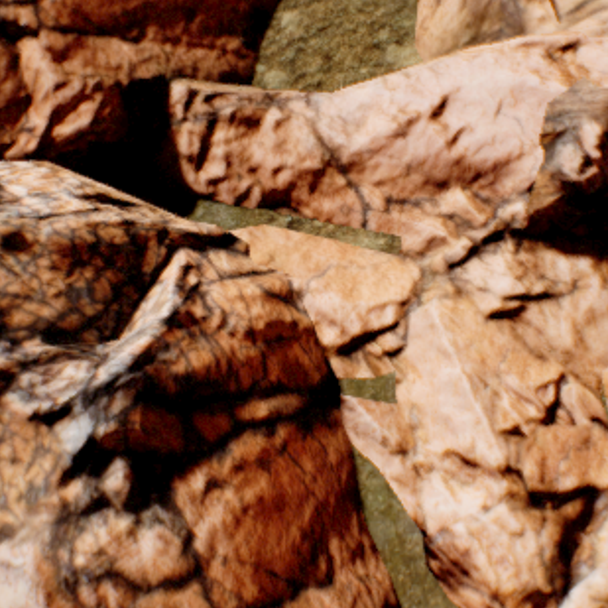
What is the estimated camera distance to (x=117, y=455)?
1150cm

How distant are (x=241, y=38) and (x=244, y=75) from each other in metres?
1.37

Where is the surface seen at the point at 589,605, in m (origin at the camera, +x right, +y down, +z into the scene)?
(5.42, 5.60, 12.59)

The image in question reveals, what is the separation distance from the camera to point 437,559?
14.1m

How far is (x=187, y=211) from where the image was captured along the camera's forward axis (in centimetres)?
1892

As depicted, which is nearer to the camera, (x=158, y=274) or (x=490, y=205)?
(x=158, y=274)

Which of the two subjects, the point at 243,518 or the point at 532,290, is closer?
the point at 243,518

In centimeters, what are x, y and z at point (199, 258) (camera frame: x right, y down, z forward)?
(-256, -121, 1551)

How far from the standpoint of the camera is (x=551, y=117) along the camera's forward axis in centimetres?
1494

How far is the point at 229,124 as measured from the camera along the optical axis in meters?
18.2

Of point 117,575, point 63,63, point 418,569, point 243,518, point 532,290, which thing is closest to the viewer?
point 117,575

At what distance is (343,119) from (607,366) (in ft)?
31.4

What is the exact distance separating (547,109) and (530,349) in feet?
19.4

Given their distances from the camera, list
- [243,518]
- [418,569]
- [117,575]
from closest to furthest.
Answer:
[117,575]
[243,518]
[418,569]

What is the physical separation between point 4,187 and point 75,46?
5.42 m

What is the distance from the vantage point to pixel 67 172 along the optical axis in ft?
57.9

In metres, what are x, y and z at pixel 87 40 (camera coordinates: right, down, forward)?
(-6.39, -7.86, 17.91)

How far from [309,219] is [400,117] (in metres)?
3.85

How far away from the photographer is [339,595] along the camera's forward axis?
13.1 meters

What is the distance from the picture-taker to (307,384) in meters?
15.2

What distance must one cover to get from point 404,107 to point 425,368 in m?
7.21

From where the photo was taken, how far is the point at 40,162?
17999 millimetres

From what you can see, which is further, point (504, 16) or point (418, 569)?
point (504, 16)
